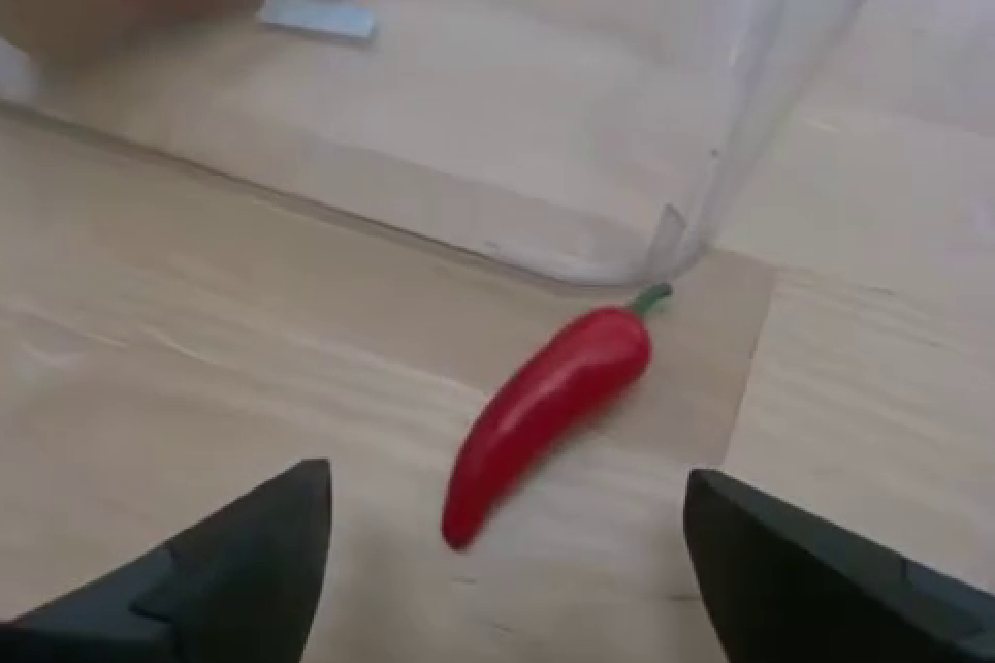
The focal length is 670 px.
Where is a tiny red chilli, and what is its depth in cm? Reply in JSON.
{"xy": [595, 358], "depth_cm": 12.5}
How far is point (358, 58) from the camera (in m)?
0.18
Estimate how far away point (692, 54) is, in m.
0.17
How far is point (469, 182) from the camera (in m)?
0.16
